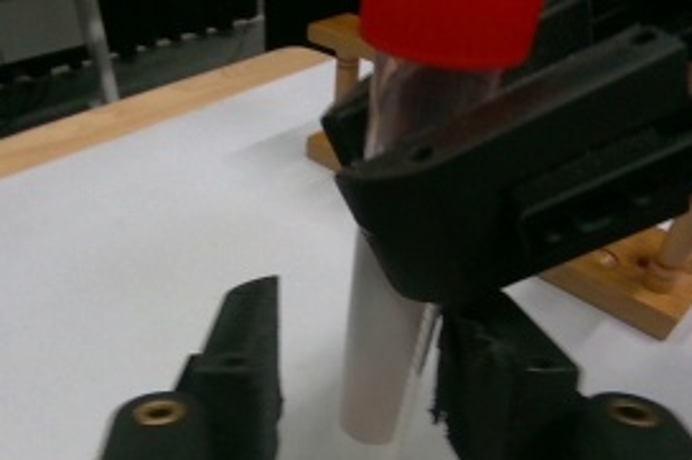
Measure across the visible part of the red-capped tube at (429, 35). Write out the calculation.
Real size ≈ 1.9 cm
Edge pixels: (365, 35), (532, 35)
Size in the image = 532 - 365 = 167 px
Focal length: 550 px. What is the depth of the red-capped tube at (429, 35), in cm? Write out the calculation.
Depth = focal length * real size / size in the image = 550 * 1.9 / 167 = 6.3 cm
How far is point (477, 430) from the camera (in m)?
0.083
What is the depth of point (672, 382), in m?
0.239
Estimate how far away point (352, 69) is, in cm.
33.0
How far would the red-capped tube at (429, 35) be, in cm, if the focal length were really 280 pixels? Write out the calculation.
Depth = focal length * real size / size in the image = 280 * 1.9 / 167 = 3.2 cm
